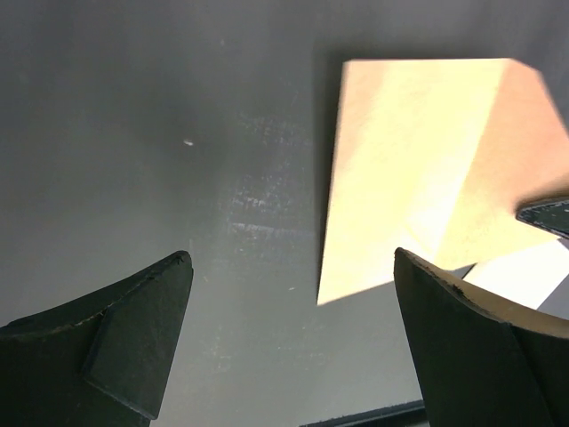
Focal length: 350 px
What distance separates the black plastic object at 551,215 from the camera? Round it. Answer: Approx. 22 cm.
